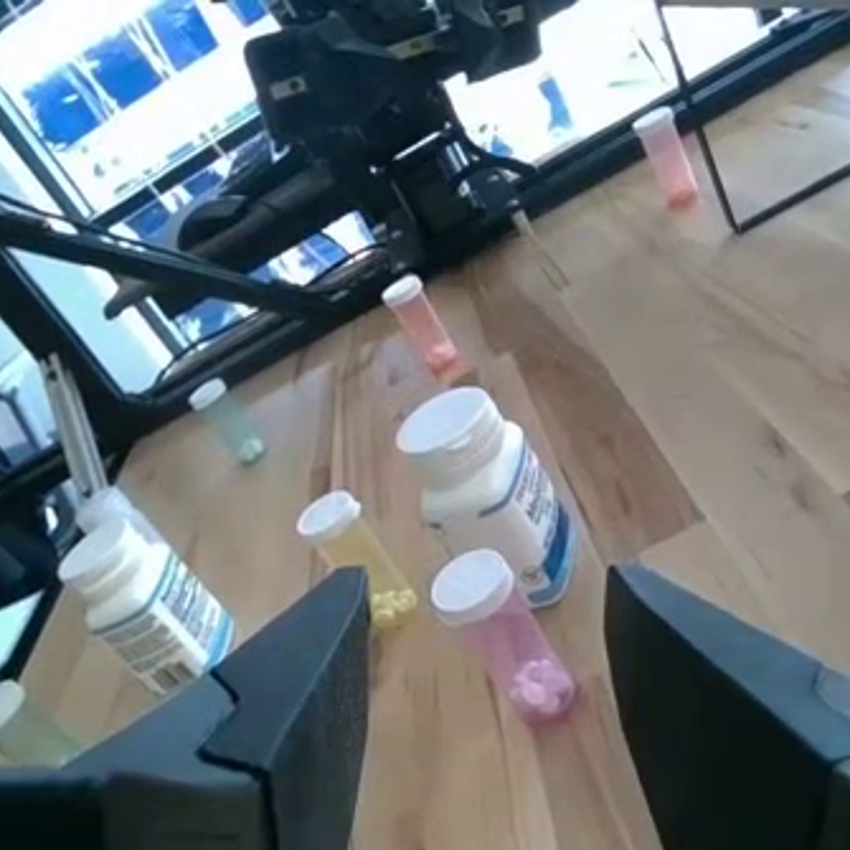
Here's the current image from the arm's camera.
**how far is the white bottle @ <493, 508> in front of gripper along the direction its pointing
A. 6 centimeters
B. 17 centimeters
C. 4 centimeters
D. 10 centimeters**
B

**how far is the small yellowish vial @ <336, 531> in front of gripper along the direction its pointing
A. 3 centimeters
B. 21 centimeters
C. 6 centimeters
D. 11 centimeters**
B

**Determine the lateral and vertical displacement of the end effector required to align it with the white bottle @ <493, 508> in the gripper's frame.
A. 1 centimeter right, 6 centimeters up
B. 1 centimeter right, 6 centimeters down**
B

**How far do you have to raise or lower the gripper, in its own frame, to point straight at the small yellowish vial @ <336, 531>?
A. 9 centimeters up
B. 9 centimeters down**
B

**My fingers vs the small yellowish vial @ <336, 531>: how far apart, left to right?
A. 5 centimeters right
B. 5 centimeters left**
B

